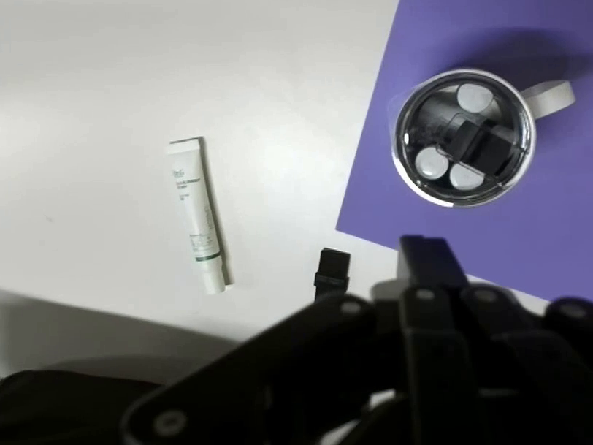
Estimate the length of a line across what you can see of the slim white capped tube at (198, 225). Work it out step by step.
True size ≈ 14.3 cm
Opposite edges: (182, 141), (211, 294)
Apparent size = √((211 − 182)² + (294 − 141)²) = 156 px
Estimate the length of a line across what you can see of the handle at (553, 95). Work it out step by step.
True size ≈ 2.9 cm
Opposite edges: (528, 105), (572, 88)
Apparent size = √((572 − 528)² + (105 − 88)²) = 47 px
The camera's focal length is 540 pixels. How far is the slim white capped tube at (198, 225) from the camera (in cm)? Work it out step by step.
Distance from the camera = focal length × true size / apparent size = 540 × 14.3 / 156 = 49.5 cm
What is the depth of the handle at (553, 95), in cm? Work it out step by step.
Distance from the camera = focal length × true size / apparent size = 540 × 2.9 / 47 = 33.3 cm
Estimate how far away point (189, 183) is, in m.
0.48
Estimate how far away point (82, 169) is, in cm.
51.9
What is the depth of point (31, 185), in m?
0.54
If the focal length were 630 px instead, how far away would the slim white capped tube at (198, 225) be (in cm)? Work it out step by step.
Distance from the camera = focal length × true size / apparent size = 630 × 14.3 / 156 = 57.8 cm
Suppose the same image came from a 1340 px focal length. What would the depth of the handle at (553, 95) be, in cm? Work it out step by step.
Distance from the camera = focal length × true size / apparent size = 1340 × 2.9 / 47 = 82.7 cm
